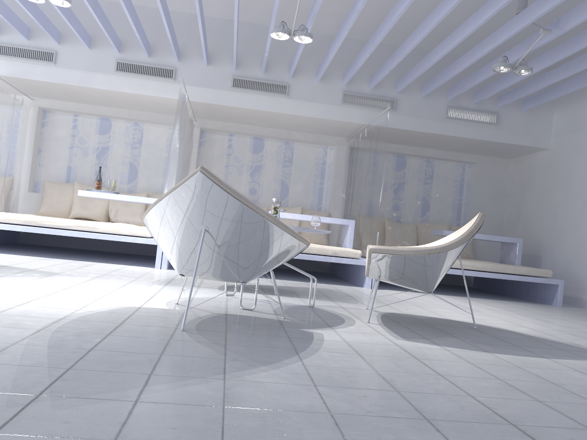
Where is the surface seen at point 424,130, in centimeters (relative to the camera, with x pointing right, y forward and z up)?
(170, 661, 117)

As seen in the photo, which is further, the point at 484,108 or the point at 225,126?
the point at 225,126

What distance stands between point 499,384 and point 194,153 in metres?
5.95

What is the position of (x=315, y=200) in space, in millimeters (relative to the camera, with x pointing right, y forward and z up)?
(331, 7628, 288)

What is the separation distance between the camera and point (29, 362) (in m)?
1.57

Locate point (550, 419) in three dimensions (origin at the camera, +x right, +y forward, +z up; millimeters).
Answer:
(782, 1551, -608)

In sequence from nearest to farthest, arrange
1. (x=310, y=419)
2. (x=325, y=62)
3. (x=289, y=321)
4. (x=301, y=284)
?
(x=310, y=419) → (x=289, y=321) → (x=301, y=284) → (x=325, y=62)

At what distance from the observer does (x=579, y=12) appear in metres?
4.16

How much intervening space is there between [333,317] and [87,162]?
5.37m

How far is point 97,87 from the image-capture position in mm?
6109

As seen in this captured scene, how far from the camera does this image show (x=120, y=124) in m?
7.30

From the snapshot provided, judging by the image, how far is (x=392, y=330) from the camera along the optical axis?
2876 millimetres

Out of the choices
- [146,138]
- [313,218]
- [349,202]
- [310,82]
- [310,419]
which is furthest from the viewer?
[146,138]

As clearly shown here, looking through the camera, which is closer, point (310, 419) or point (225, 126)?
point (310, 419)

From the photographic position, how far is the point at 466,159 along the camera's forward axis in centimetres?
773

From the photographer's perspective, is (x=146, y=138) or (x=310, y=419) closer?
(x=310, y=419)

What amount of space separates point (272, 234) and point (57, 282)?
1816 mm

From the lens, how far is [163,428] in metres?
1.17

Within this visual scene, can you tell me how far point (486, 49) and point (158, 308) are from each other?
4.01 meters

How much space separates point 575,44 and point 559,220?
2528 mm

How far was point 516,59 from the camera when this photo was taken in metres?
5.05

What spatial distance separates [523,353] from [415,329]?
607 mm

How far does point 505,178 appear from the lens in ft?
25.6
